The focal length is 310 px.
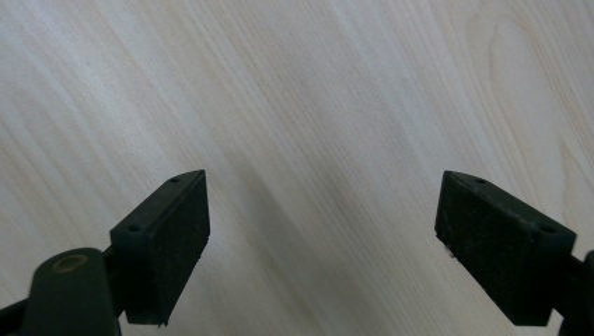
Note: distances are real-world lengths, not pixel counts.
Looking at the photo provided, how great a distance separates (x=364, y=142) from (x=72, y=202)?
4.95 inches

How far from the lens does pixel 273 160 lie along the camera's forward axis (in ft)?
0.436

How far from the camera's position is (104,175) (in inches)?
4.84

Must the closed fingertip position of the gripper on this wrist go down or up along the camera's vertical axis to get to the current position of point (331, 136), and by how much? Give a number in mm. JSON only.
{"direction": "up", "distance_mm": 23}

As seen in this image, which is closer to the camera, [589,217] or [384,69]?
[384,69]

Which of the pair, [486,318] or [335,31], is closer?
[335,31]

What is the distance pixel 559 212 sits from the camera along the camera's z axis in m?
0.157

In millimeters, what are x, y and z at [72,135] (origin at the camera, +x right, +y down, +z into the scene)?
(-89, -13, 120)

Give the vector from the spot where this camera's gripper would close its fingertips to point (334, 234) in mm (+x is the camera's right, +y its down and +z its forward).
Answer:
(9, 22, 28)

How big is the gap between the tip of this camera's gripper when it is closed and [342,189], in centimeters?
2.9

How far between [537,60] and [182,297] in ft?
0.657

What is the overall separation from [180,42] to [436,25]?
11.3 cm

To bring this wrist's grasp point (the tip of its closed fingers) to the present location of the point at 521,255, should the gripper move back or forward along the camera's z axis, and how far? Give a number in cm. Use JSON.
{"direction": "back", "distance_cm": 4.8}

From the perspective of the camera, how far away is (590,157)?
157 mm

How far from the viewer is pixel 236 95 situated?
0.128 m

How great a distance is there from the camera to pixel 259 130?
0.131 meters

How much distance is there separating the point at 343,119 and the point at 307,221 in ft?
0.160

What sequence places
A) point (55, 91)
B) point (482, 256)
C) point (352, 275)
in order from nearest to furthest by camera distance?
point (482, 256) → point (55, 91) → point (352, 275)

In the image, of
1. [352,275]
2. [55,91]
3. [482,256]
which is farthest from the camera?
[352,275]

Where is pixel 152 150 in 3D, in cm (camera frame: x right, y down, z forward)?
(-5.9, -0.8, 12.5)

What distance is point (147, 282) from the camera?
0.214 feet

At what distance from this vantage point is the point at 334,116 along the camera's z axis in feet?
0.443

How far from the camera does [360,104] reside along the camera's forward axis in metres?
0.136

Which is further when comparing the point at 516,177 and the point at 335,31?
the point at 516,177

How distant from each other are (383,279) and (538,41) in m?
0.138

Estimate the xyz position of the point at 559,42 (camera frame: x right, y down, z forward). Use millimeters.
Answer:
(129, -62, 148)
